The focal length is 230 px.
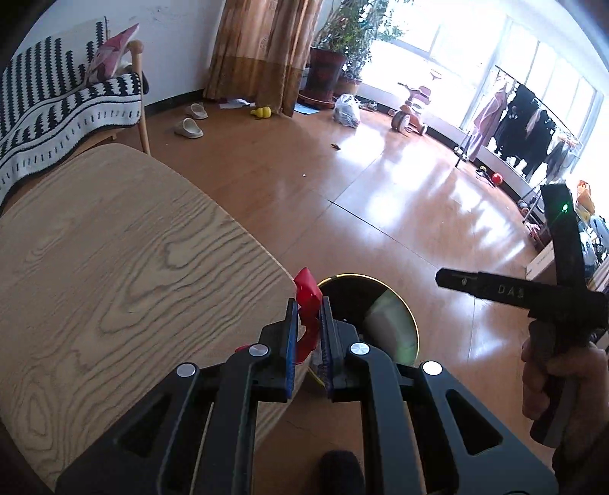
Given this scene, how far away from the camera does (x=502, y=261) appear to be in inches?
44.67

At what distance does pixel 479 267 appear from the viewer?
3.304 ft

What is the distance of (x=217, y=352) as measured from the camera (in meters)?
0.151

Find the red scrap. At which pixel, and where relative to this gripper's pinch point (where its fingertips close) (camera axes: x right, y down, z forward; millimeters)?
(308, 316), offset (2, 2, -11)

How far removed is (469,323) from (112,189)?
1.154 metres

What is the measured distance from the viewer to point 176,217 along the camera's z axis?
22.0 centimetres

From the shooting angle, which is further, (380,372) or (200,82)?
(200,82)

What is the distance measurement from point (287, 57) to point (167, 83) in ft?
3.199

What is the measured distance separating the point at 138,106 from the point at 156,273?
956mm

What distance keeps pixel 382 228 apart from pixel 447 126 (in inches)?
96.86

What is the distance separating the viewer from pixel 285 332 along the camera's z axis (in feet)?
0.292

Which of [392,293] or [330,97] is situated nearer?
[392,293]

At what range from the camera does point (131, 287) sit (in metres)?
0.160

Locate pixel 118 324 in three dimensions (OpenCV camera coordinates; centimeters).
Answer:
(-15.3, 6.3, 13.7)

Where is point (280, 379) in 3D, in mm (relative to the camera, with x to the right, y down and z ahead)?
(-8, 42, 66)

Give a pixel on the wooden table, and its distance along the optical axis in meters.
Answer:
[113,267], 0.165 meters

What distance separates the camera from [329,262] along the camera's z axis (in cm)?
80.1

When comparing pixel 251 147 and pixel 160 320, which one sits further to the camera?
pixel 251 147

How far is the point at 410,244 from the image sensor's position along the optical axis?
0.969m
